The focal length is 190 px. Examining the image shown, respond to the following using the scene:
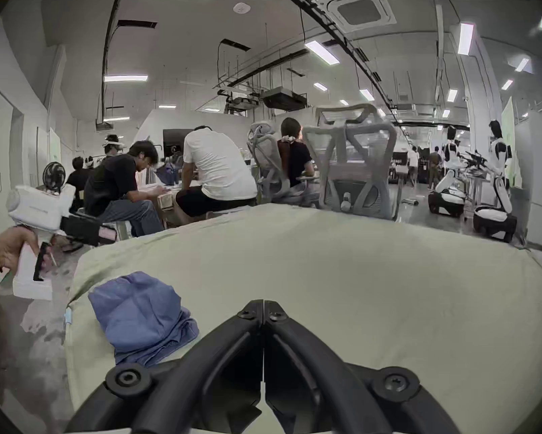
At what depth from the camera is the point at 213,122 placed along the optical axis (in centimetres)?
641.2

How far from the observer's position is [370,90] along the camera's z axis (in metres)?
5.468

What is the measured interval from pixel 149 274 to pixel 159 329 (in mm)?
271

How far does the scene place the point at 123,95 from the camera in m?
4.423

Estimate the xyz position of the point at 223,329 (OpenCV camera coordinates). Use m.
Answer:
(-0.021, 0.051, 0.075)

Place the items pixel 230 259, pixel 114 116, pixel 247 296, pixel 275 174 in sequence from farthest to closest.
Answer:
pixel 114 116 → pixel 275 174 → pixel 230 259 → pixel 247 296

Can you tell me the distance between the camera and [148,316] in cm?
23.7

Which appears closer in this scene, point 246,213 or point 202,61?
point 246,213

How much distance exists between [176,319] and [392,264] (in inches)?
20.83

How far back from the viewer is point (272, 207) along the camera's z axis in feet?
3.933

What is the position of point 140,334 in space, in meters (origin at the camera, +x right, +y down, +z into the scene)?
(-0.186, 0.169, 0.199)

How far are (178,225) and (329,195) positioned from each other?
1.301 metres

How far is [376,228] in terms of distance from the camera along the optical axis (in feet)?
2.403

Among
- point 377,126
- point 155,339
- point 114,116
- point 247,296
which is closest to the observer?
point 155,339

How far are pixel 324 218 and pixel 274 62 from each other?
544.8 centimetres

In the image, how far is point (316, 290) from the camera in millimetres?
385

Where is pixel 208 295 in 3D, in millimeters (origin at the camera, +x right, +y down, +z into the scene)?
(-133, 168, 375)

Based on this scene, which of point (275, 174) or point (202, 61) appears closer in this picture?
point (275, 174)

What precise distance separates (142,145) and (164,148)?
5.010m

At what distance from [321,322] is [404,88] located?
324.00 inches

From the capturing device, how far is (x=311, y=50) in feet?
10.103

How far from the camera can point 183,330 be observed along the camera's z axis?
0.259 metres

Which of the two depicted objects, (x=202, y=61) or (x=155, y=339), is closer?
(x=155, y=339)
